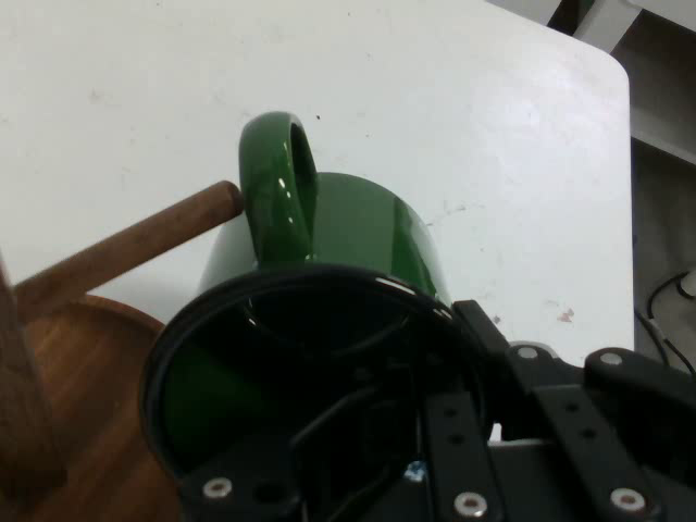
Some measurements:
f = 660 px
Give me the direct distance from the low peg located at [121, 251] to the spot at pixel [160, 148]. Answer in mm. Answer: approx 236 millimeters
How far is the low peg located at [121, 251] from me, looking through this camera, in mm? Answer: The camera is 159 millimeters from the low peg located at [121, 251].
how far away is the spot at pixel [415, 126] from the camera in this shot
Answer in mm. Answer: I'd estimate 453 millimeters.
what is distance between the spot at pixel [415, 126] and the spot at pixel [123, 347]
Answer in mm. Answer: Looks like 253 millimeters.
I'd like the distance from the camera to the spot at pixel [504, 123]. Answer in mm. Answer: Approximately 482 millimeters.
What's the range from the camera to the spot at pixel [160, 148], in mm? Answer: The camera is 381 millimeters from the spot at pixel [160, 148].
